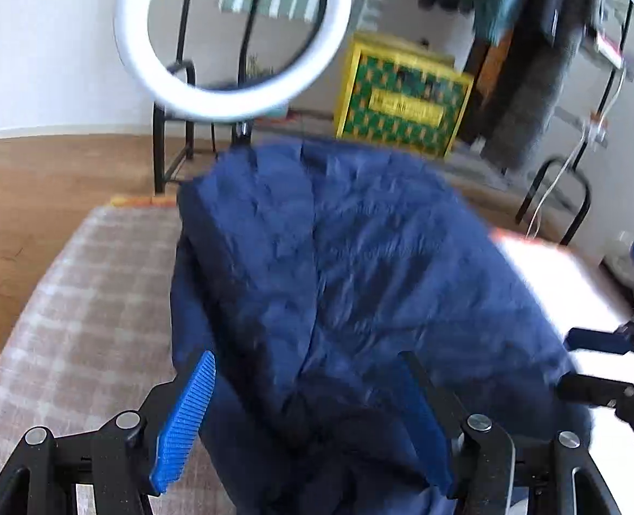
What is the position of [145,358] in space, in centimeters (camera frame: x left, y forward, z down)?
(12.4, 21.3, 7.2)

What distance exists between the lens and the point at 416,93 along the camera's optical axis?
755 millimetres

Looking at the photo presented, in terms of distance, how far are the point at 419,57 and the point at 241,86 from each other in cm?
60.1

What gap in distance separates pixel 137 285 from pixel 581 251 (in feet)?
5.417

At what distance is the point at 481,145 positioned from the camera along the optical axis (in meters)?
0.841

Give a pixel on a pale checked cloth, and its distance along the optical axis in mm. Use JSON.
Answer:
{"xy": [79, 338], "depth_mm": 211}

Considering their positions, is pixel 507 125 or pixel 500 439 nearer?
pixel 500 439

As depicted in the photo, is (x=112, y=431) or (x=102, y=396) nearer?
(x=112, y=431)

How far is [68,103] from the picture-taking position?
3.256ft

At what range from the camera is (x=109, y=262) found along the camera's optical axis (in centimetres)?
28.2

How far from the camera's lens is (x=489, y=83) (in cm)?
75.6

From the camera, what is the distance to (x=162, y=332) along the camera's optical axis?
23.4 centimetres

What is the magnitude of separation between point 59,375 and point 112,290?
9.5cm

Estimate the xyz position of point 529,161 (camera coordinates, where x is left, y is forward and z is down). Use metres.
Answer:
(-0.557, 0.726, -0.257)

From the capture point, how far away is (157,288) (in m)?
0.266

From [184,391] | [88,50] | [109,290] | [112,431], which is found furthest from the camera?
[88,50]

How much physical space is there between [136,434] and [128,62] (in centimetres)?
28.2

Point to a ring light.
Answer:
[231, 20]

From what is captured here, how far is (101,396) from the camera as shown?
0.592ft

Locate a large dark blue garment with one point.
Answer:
(352, 274)
